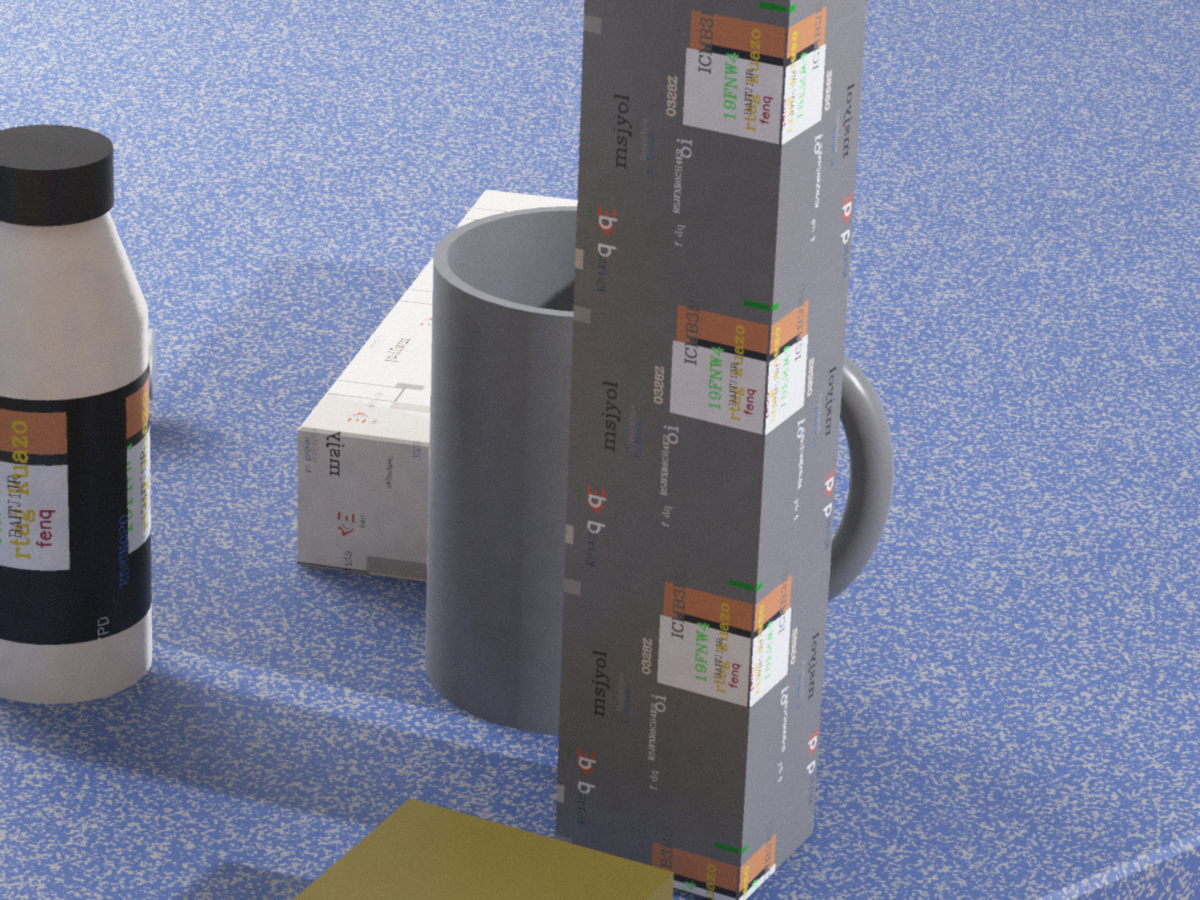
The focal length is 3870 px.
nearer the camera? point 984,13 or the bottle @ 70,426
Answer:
the bottle @ 70,426
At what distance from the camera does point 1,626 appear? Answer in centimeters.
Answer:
87.4 centimeters
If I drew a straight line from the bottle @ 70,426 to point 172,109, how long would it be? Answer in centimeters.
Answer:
42.2 centimeters
